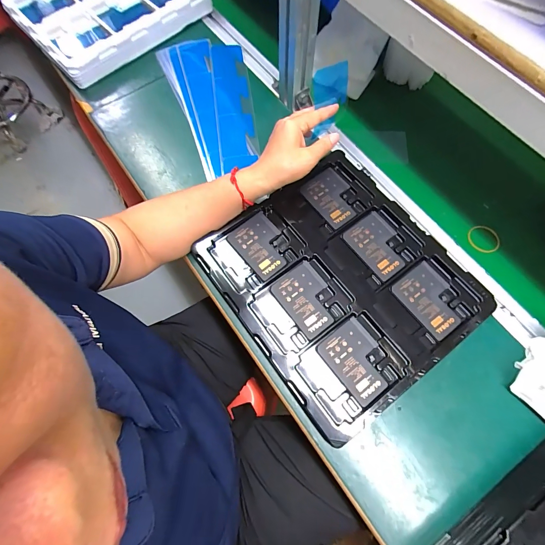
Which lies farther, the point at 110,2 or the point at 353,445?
the point at 110,2

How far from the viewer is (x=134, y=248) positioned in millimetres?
419

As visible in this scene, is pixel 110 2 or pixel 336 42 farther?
pixel 110 2

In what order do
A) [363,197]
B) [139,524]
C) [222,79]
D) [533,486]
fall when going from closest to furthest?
[139,524] < [533,486] < [363,197] < [222,79]

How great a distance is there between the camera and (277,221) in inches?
18.13

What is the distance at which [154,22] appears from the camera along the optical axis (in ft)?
1.942

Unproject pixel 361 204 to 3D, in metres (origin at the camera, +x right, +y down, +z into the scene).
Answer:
(0.132, -0.101, 0.457)

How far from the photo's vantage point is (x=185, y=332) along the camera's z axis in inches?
21.85

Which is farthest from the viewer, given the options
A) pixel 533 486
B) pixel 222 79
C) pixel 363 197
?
pixel 222 79

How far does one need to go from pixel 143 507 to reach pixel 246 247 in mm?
316

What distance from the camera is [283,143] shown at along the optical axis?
0.388m

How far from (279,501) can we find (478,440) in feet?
0.899

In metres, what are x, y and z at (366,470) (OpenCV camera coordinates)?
(0.112, 0.236, 0.365)

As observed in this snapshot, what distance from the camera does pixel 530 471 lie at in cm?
34.5

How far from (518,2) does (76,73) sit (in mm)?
657

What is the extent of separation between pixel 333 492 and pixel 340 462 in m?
0.097

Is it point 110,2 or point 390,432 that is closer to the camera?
point 390,432

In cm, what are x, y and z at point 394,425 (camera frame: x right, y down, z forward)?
(15.1, 19.0, 38.0)

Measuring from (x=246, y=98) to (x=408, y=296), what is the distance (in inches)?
17.52

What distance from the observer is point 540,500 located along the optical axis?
1.020 ft

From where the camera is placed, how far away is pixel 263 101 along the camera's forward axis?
57.1 cm

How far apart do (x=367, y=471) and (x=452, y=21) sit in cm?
48.5

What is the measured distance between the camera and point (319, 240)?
1.429 ft
